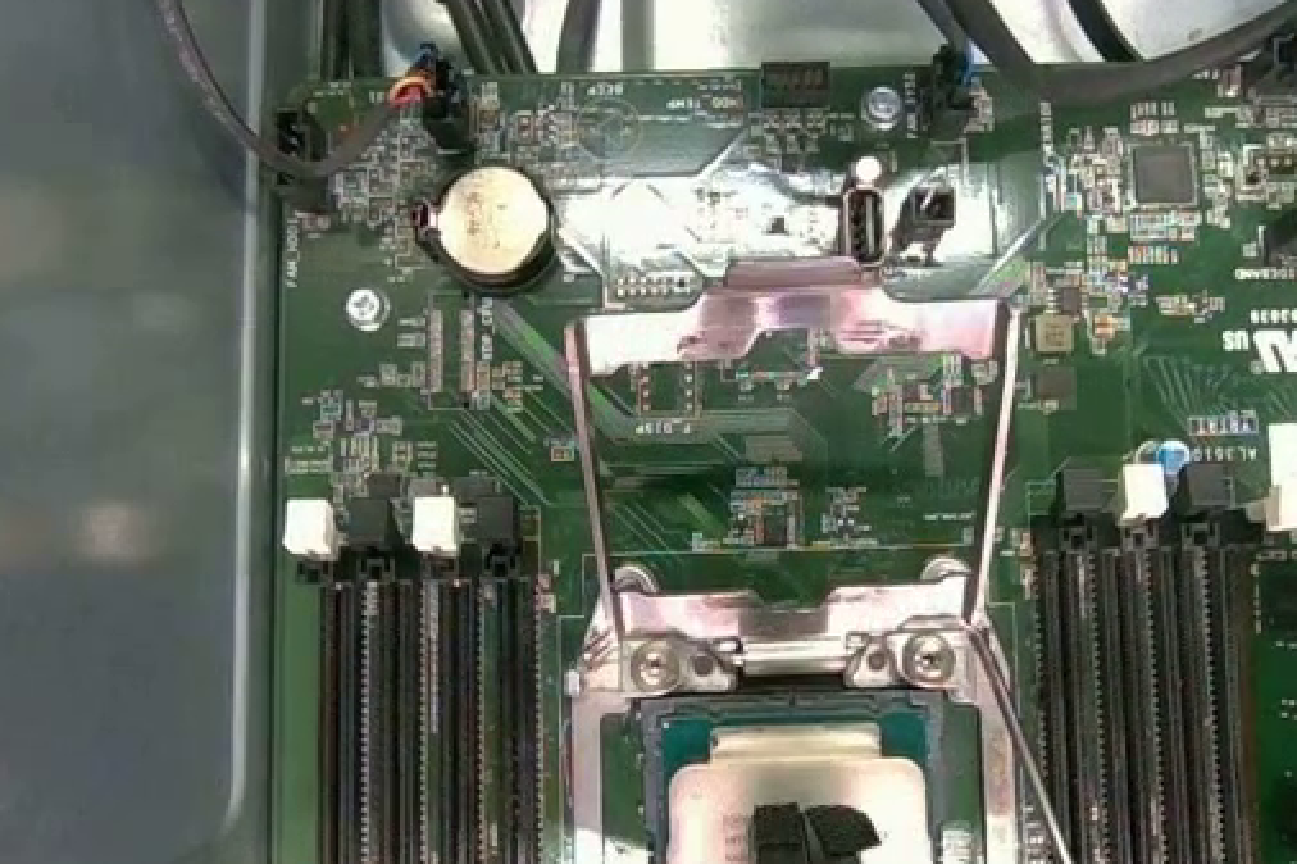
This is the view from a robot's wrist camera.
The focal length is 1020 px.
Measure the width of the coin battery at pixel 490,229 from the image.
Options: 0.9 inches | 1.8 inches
0.9 inches
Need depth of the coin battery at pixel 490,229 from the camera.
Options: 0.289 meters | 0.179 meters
0.179 meters
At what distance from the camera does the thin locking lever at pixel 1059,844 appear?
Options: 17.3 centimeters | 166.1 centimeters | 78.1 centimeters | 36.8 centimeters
17.3 centimeters
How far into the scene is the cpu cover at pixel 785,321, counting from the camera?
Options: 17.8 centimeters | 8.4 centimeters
17.8 centimeters
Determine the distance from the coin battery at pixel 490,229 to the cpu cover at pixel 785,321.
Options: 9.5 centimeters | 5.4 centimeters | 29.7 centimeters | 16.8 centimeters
5.4 centimeters
